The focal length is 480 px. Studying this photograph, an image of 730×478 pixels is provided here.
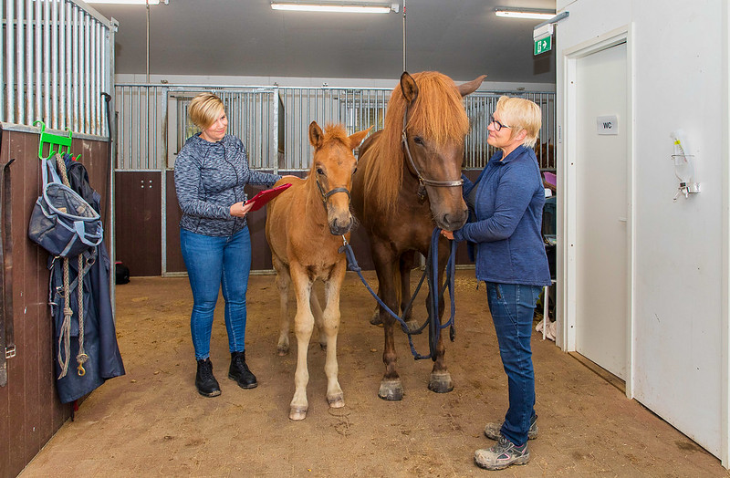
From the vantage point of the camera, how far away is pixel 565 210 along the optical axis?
3.17m

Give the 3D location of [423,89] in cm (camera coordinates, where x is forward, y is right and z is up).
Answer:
(220, 27, 68)

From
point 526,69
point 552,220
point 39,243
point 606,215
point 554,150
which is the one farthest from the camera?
point 526,69

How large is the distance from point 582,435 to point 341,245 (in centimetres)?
141

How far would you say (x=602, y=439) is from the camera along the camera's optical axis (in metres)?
2.14

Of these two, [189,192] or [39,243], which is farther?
[189,192]

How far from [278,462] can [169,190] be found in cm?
468

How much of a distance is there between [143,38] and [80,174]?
553cm

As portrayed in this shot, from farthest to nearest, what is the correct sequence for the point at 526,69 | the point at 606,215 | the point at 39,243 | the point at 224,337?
the point at 526,69, the point at 224,337, the point at 606,215, the point at 39,243

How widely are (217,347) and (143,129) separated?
17.6 ft

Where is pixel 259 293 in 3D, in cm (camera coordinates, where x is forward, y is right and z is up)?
(510, -111, -57)

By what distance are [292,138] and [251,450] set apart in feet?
15.4

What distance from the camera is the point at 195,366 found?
311 centimetres

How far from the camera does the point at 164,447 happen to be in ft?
6.85

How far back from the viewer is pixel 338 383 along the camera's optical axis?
2.69 m

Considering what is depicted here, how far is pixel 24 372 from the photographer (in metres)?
1.91

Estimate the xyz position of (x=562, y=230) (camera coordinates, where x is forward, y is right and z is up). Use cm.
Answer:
(319, 130, 6)

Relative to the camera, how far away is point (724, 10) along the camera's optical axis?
190 centimetres

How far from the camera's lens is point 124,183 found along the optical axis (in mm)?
5914

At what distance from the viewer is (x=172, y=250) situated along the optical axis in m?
5.99

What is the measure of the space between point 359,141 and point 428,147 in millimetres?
345

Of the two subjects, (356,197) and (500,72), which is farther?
(500,72)
